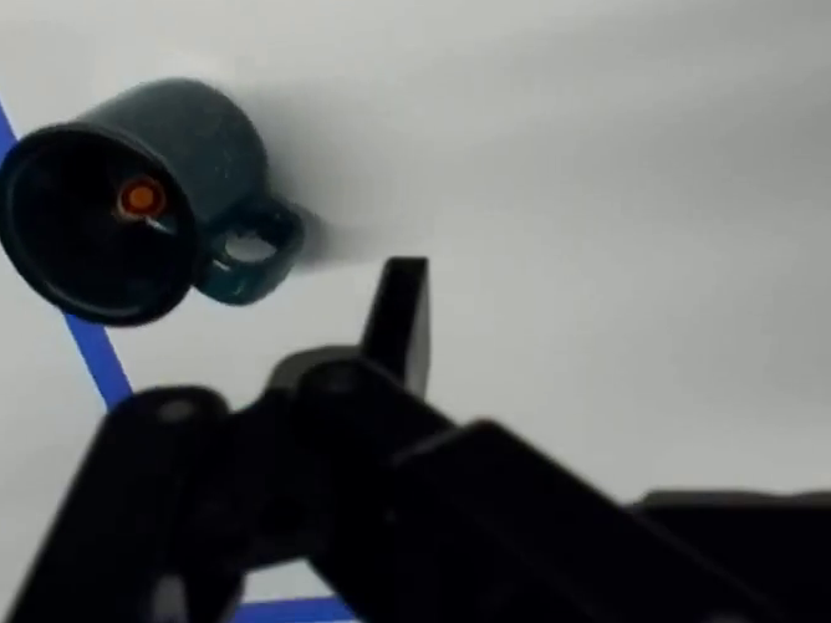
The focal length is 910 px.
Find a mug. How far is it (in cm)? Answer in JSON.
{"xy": [131, 195], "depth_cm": 40.1}
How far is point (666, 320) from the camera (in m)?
0.503
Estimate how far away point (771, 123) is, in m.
0.452
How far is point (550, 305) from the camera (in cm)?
51.1
